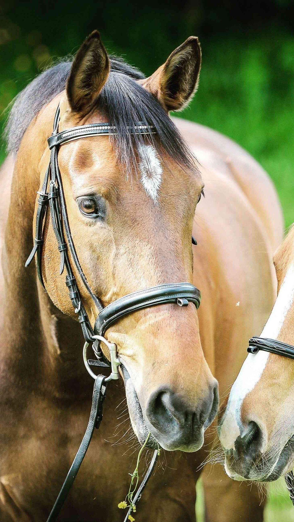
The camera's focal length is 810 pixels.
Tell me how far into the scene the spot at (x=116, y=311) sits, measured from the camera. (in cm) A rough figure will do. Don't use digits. one hundred twenty-five centimetres
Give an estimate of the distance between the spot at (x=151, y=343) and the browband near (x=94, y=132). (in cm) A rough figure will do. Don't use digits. thirty-six centimetres
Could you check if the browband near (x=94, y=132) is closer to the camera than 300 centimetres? yes
